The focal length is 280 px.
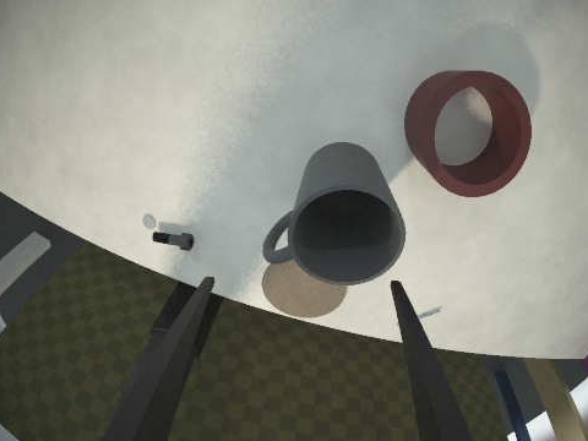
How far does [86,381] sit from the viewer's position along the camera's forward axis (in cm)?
42.0

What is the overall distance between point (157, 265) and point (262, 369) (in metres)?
0.410

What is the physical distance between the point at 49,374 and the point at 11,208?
225.4 cm

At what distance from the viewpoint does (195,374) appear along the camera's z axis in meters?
0.540

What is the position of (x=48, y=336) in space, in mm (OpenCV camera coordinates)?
(-582, 265, 454)

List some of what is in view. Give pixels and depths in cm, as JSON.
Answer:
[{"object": "coin", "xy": [148, 222], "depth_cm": 29.7}, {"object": "bolt", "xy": [174, 239], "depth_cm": 28.9}, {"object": "coaster", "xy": [300, 292], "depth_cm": 31.4}, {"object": "mug", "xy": [341, 219], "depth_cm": 25.0}]

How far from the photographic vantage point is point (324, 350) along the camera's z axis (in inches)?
27.32

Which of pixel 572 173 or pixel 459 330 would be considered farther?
pixel 459 330

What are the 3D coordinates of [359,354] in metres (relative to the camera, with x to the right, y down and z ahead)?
(0.174, 0.370, 0.708)

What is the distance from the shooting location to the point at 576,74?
0.503 feet

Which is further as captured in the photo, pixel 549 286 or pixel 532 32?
pixel 549 286

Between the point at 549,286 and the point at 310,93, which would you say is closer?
the point at 310,93

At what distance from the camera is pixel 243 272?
315mm

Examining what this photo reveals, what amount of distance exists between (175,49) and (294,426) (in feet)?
2.166

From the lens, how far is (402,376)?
665 mm

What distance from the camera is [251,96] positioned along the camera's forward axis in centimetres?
22.3

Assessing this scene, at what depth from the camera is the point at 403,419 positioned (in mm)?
546

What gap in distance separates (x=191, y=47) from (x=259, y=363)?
635mm
